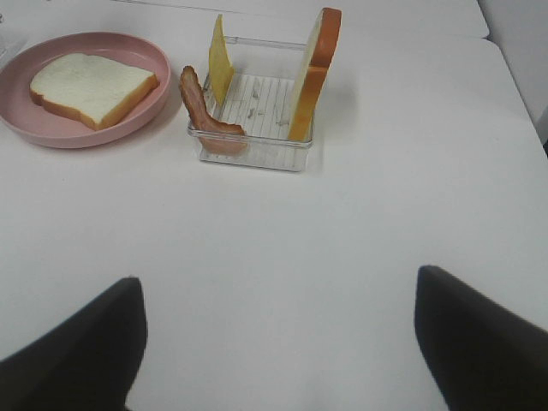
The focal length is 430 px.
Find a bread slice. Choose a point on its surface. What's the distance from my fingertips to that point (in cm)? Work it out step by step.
Where the fingertips would meet: at (274, 301), depth ≈ 12.0 cm
Bread slice: at (92, 90), depth ≈ 51.2 cm
Forward = object depth - fingertip depth = 51.2 - 12.0 = 39.2 cm
Right of the fingertips ≈ -21.6 cm
Down from the fingertips ≈ -15.0 cm
Total distance = √(forward² + right² + down²) = √(39.2² + (-21.6)² + (-15.0)²) = 47.2 cm
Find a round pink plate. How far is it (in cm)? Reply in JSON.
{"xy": [40, 128], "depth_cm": 49.7}
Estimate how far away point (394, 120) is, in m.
0.539
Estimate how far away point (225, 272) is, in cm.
39.1
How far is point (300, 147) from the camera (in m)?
0.439
